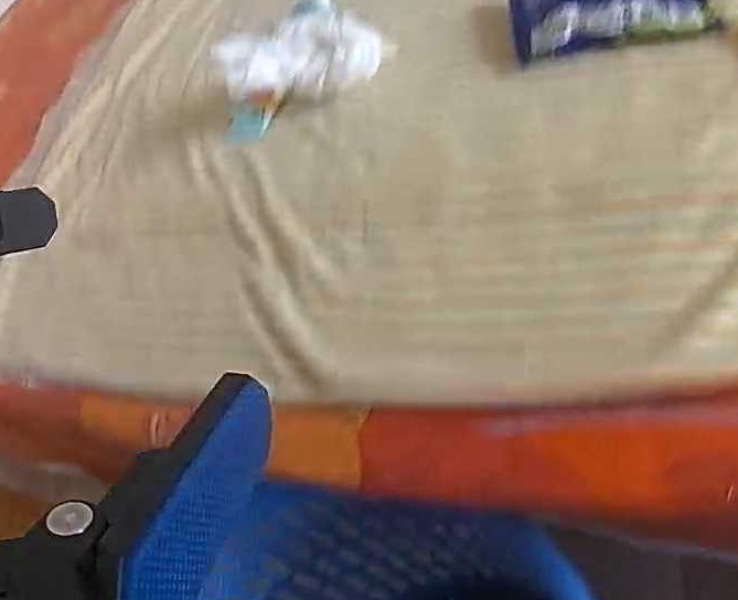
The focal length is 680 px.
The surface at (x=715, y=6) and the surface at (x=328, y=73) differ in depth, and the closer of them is the surface at (x=715, y=6).
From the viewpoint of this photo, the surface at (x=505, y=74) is 27.0 centimetres away.
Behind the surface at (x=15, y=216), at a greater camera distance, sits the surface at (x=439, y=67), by 9.2 centimetres.
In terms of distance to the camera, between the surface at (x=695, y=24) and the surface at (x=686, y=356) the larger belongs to the surface at (x=695, y=24).
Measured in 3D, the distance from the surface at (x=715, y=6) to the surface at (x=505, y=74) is 9.8 centimetres.
